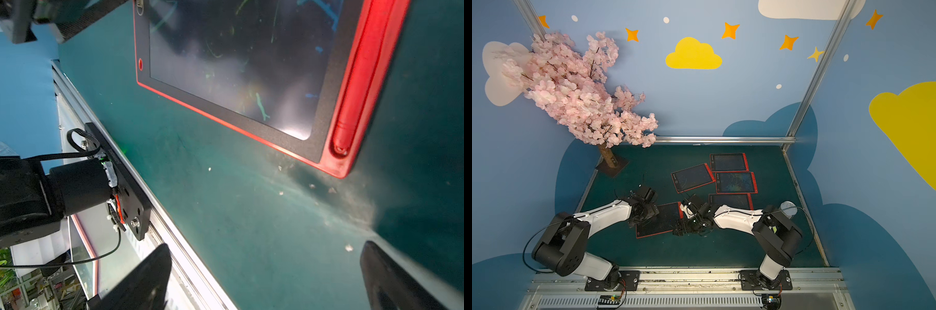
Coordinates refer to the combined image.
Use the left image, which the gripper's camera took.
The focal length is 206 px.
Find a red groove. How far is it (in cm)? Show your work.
Position in the image: (390, 31)
Endpoints: (348, 62), (385, 74)
Size in the image = √((385 - 348)² + (74 - 62)²) = 39 px
True size ≈ 1.7 cm
Distance from the camera = focal length × true size / size in the image = 206 × 1.7 / 39 = 9.0 cm
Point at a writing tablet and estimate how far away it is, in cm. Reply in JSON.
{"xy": [237, 48], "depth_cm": 13.6}
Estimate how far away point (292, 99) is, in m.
0.12
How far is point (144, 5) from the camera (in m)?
0.19
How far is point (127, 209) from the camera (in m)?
0.28
